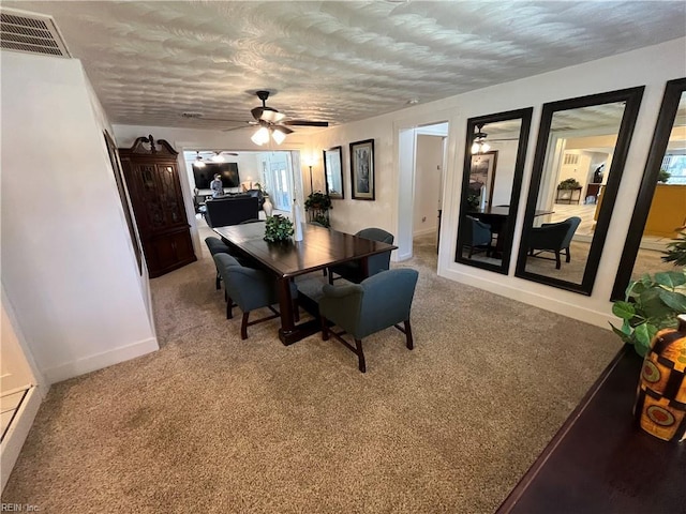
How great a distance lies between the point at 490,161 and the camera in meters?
3.24

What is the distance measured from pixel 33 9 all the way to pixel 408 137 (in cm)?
385

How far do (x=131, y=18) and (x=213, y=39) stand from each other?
0.43 m

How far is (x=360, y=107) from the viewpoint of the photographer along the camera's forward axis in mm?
3785

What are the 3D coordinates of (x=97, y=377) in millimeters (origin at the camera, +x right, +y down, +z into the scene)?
(-1933, 948, 2164)

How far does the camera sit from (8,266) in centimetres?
185

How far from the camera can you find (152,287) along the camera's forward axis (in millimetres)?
3840

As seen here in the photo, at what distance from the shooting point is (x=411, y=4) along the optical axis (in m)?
1.49

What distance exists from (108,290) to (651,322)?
128 inches

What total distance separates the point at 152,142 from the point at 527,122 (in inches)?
195

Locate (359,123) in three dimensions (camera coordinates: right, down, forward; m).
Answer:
(0.28, -2.29, 4.72)

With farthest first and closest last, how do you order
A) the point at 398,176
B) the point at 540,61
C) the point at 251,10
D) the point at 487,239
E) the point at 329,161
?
the point at 329,161
the point at 398,176
the point at 487,239
the point at 540,61
the point at 251,10

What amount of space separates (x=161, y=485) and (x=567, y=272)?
3.67 metres

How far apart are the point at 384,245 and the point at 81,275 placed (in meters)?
2.50

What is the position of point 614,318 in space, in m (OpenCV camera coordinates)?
(2.54, 0.58, 2.58)

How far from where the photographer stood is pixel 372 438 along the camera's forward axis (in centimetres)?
160

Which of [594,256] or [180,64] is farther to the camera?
[594,256]

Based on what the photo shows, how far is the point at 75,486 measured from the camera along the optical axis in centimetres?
140

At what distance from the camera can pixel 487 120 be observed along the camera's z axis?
121 inches

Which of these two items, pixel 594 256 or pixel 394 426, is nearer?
pixel 394 426

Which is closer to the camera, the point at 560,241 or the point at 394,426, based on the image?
the point at 394,426

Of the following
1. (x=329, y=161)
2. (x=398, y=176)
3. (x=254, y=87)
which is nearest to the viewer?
(x=254, y=87)

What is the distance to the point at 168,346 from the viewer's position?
2.53m
